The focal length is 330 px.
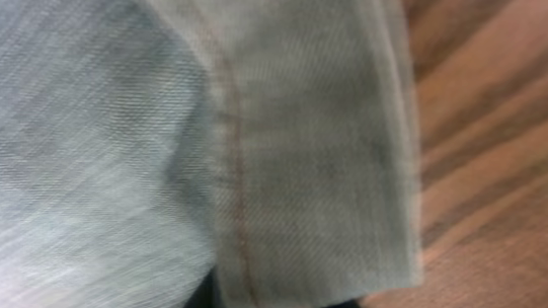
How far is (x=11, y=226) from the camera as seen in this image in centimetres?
9.1

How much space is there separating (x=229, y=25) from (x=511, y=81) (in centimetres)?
5.5

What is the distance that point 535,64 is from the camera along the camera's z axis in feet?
0.199

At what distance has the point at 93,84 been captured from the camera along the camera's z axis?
65mm

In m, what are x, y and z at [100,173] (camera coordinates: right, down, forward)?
(-0.041, 0.005, 0.077)

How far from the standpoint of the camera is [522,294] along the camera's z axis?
10.2cm

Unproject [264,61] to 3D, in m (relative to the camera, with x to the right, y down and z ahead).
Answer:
(-0.002, -0.018, 0.062)

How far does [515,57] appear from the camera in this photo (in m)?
0.060

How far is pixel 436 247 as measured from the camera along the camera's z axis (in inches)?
3.58

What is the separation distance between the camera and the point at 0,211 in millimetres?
88

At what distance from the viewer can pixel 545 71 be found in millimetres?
61

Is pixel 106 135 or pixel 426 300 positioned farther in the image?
pixel 426 300

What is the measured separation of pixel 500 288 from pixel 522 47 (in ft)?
0.255

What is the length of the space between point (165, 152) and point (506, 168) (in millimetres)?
78

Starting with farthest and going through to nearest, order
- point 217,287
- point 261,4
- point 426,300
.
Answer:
point 426,300, point 217,287, point 261,4

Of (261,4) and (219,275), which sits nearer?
(261,4)

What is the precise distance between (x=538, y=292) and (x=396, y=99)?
88mm

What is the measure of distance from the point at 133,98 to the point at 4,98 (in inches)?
1.04

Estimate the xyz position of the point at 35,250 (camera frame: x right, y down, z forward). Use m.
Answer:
(-0.069, 0.028, 0.096)

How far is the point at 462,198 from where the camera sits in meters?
0.080

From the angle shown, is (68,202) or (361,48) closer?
(361,48)

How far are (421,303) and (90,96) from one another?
0.112 m

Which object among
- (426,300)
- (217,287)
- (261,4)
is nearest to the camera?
(261,4)
